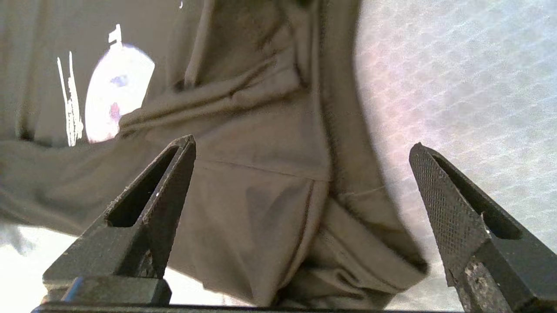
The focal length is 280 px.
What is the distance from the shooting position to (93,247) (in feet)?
0.22

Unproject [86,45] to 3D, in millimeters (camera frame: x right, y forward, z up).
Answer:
(-196, 285, 112)

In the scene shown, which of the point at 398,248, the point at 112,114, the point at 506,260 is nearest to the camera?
the point at 506,260

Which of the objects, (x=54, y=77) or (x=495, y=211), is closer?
(x=495, y=211)

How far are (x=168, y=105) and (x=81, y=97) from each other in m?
0.16

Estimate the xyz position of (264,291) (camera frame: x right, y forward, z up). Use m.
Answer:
(-0.009, 0.187, -0.091)

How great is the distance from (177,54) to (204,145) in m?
0.07

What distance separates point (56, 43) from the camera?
0.32 metres

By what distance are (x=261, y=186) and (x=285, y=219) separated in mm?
27

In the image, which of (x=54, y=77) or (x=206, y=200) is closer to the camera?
(x=206, y=200)

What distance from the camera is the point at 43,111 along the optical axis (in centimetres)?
34.8

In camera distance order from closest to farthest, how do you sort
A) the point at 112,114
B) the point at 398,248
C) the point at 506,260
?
the point at 506,260 < the point at 398,248 < the point at 112,114

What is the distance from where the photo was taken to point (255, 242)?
0.19m

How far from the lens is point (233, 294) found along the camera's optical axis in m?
0.21

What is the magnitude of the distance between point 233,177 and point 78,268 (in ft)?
0.45

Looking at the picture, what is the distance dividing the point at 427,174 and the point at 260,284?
13.6 centimetres

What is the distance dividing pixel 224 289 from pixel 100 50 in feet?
0.82

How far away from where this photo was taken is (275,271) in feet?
0.60

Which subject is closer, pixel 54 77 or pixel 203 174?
pixel 203 174

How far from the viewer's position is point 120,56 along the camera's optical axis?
9.98 inches

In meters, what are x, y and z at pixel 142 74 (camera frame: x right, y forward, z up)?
(-0.117, 0.239, 0.069)

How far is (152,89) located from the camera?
0.23 meters

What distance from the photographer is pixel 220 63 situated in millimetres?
196
